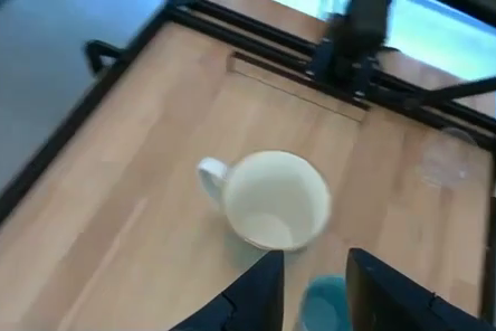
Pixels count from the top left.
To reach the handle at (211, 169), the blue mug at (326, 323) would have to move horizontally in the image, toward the left.
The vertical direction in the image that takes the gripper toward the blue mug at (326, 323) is down.
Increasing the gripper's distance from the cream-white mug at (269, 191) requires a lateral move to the right.
